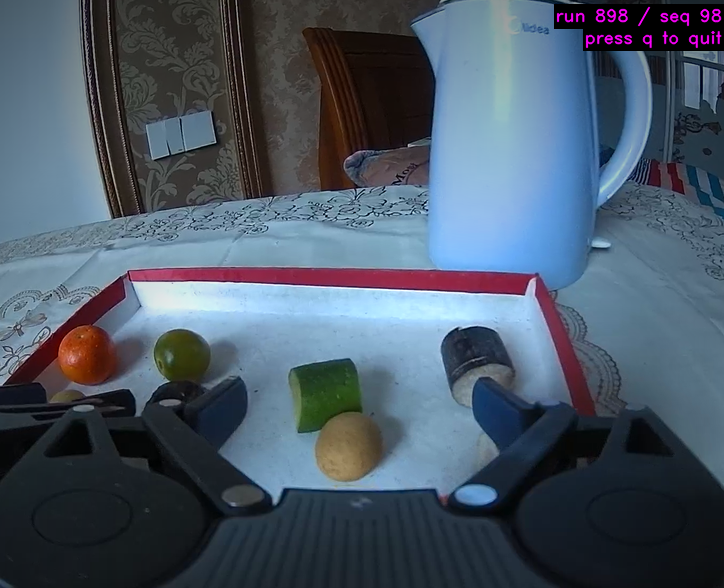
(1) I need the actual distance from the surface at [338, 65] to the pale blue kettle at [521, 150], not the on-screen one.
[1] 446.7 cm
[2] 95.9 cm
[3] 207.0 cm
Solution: 2
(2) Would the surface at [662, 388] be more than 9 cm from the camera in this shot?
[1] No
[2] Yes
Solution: 2
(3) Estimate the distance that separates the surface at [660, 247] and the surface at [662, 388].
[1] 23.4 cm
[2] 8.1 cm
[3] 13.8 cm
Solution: 1
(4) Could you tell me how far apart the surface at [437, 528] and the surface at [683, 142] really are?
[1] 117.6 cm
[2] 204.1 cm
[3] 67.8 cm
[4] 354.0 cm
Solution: 4
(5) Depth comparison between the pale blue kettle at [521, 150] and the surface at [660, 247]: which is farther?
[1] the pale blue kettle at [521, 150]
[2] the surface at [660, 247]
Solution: 2
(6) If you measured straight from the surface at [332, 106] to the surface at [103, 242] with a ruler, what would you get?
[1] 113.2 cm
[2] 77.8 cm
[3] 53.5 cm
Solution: 2
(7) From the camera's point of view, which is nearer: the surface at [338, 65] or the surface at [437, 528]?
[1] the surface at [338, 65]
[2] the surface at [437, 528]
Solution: 2
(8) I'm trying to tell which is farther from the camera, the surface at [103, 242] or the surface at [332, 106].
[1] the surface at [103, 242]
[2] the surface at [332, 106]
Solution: 2
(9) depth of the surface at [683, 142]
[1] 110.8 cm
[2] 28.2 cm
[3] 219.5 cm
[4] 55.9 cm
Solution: 3
